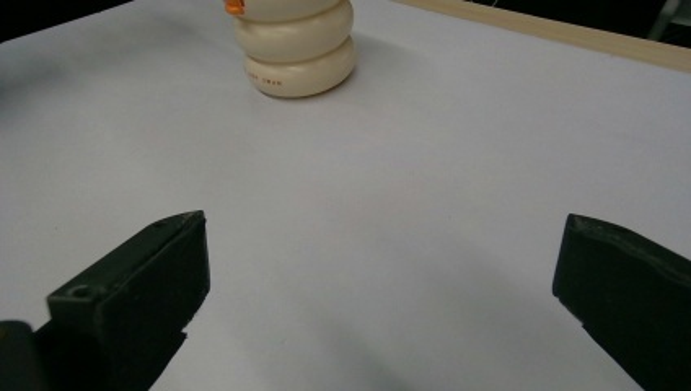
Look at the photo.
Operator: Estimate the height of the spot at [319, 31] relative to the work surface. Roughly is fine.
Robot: Its height is 6 cm.
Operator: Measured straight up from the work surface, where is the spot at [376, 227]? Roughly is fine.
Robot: Its height is 0 cm.
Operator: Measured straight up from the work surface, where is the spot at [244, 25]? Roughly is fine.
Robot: It's 6 cm up.
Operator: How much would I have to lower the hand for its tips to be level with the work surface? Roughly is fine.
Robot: The tips are 8 cm up.
